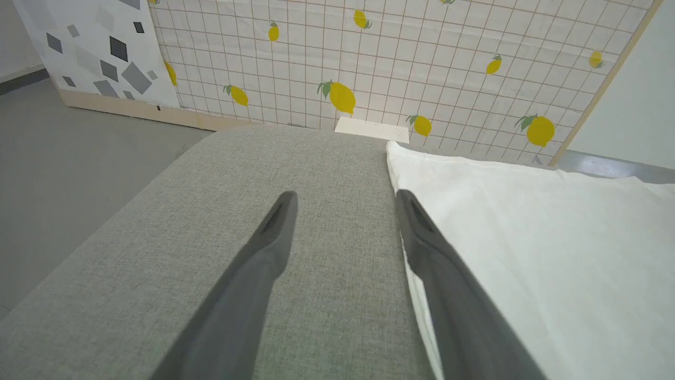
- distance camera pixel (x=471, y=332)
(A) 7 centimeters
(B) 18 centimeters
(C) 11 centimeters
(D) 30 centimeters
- A
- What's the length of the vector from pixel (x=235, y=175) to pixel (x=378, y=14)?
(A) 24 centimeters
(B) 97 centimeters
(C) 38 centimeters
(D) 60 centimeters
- D
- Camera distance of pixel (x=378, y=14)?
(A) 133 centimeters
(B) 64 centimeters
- B
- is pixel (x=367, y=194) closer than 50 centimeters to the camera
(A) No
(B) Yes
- B
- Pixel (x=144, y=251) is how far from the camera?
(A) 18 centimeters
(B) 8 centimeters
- A
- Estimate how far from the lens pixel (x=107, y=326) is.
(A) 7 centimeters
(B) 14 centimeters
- B
